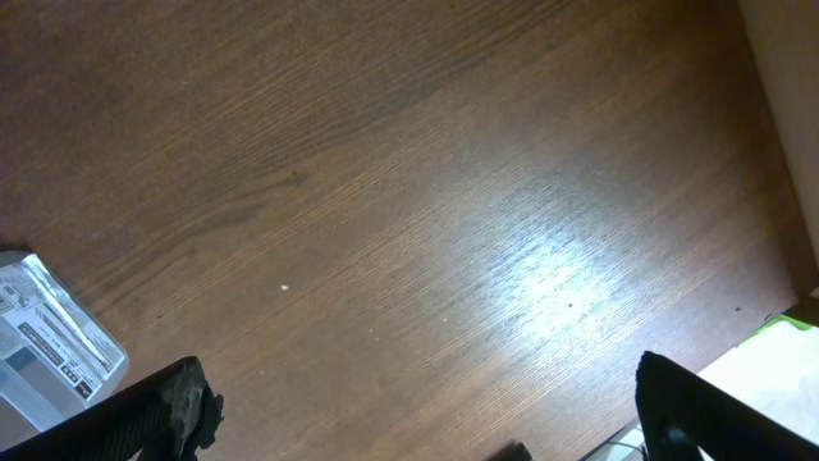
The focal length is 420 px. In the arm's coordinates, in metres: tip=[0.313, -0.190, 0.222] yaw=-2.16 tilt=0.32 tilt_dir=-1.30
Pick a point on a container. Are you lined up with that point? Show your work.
Container: pixel (64, 359)
Going straight down, the gripper lands at: (344, 218)
Gap right in the picture ≈ -0.169 m
Gap up in the picture ≈ -0.070 m
Picture right, in the arm's axes = (cos(yaw), sin(yaw)) = (cos(-2.16), sin(-2.16)) = (-0.556, -0.831)
Picture up, in the arm's axes = (-sin(yaw), cos(yaw)) = (0.831, -0.556)
Move = gap right * picture right + gap up * picture up = -0.169 * (-0.556, -0.831) + (-0.070) * (0.831, -0.556) = (0.036, 0.179) m
Goal = tip + move = (0.313, -0.190) + (0.036, 0.179) = (0.349, -0.011) m
Length of the move = sqrt(0.036^2 + 0.179^2) = 0.183 m
Lined up (within 0.02 m)? 0.183 >= 0.02, so no
